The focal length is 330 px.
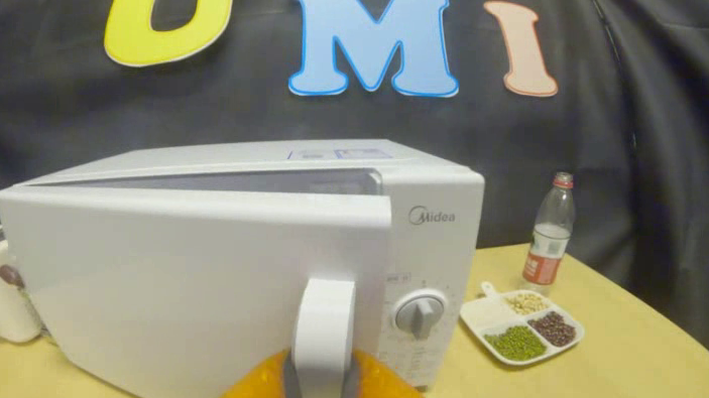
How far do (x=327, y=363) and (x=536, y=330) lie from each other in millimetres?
422

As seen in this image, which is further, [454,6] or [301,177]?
[454,6]

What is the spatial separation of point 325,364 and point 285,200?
80 millimetres

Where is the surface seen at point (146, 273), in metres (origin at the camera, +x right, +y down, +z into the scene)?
(-0.107, 0.044, 0.139)

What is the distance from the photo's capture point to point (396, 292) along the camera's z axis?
9.61 inches

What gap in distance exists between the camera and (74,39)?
44.2 centimetres

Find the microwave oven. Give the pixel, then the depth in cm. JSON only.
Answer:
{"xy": [274, 240], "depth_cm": 13.0}

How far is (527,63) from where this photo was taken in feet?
2.284

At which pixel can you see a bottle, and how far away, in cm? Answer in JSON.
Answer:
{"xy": [550, 244], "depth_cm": 46.0}

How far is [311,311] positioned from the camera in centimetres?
11.8

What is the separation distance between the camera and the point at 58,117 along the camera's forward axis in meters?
0.475

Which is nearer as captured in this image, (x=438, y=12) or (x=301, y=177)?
(x=301, y=177)

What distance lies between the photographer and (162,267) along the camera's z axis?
0.448 ft

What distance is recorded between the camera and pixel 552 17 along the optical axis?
0.703 meters

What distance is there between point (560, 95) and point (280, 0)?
2.506ft

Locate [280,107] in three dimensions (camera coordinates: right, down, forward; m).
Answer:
(-0.143, -0.210, 0.609)

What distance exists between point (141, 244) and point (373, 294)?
0.382ft

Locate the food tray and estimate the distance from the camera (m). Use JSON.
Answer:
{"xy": [522, 327], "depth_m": 0.398}

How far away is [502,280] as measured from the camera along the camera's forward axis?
545mm

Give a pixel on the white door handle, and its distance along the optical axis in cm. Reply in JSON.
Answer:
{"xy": [324, 320], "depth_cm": 11.5}

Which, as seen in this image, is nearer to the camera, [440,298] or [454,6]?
[440,298]
